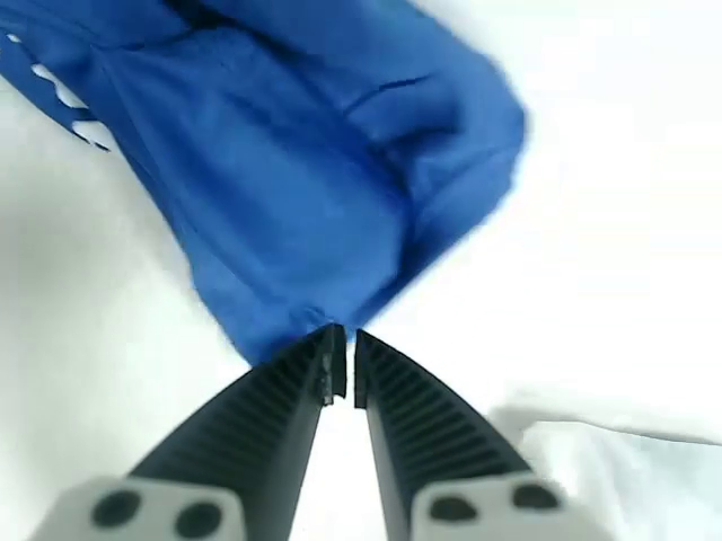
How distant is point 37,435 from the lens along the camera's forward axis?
24.4 cm

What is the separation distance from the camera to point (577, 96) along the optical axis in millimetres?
219

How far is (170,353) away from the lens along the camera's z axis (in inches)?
9.38

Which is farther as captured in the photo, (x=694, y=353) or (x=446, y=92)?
(x=694, y=353)

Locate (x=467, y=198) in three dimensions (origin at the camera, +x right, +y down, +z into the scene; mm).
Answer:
(40, -31, 216)

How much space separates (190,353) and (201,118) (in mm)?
110

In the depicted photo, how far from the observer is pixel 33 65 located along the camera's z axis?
0.606 ft

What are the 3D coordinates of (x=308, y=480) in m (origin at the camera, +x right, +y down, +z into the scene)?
(-0.033, 0.108, 0.261)

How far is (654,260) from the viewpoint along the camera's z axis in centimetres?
24.2

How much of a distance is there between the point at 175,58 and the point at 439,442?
0.539 ft

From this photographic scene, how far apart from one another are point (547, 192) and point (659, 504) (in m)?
0.150

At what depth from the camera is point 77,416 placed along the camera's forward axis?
24.3cm

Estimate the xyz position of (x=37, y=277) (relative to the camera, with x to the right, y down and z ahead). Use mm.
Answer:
(-147, 3, 225)

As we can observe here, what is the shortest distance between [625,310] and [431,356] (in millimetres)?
97

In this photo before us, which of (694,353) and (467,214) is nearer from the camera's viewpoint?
(467,214)

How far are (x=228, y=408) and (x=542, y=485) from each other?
0.196ft

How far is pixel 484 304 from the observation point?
0.796 ft

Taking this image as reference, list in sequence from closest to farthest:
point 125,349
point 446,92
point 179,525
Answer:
point 179,525
point 446,92
point 125,349

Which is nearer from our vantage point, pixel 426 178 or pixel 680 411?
pixel 426 178

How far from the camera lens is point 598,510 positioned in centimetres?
22.6

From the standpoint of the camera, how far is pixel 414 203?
0.705 feet

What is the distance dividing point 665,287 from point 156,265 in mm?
238

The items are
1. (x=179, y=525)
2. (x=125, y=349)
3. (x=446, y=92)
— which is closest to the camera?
(x=179, y=525)
